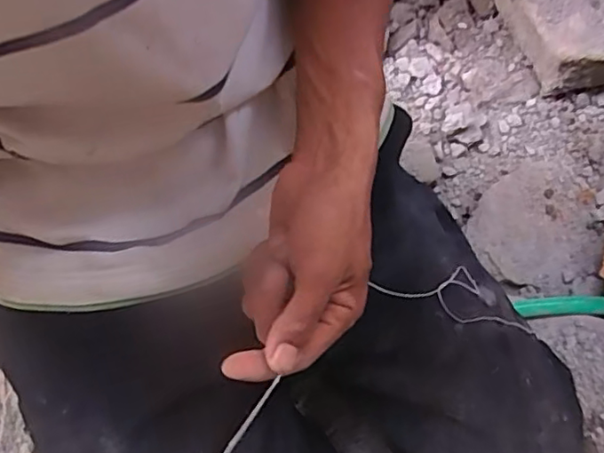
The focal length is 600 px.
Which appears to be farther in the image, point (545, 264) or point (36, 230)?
point (545, 264)

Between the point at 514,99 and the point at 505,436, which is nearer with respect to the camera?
the point at 505,436

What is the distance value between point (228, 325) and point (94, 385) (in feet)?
0.332

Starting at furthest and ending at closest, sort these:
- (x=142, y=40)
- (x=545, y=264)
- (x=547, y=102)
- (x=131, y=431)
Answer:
(x=547, y=102) → (x=545, y=264) → (x=131, y=431) → (x=142, y=40)

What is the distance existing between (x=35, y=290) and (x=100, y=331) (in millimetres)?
53

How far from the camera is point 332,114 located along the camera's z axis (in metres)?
0.383

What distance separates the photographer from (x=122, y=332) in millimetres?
451

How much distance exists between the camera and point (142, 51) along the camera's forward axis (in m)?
0.329

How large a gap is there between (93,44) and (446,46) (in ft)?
2.163

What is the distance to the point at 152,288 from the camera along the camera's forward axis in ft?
1.497

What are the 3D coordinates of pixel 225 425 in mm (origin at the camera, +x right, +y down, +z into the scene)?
(-55, 146, 440)

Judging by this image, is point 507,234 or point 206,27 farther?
point 507,234

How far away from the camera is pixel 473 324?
44.5 centimetres

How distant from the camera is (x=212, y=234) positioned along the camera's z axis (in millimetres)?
461

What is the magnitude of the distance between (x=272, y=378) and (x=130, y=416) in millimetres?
149

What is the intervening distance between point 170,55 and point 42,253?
0.617ft

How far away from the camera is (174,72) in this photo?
35.2cm

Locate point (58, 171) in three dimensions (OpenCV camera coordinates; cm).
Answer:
(-16.5, -3.6, 43.4)

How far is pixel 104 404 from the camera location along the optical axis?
0.433 meters

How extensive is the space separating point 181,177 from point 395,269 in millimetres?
174

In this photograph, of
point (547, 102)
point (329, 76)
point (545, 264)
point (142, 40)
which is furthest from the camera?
point (547, 102)

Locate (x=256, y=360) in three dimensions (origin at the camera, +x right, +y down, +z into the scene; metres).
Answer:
(-0.025, 0.076, 0.342)

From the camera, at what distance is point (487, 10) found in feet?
2.848
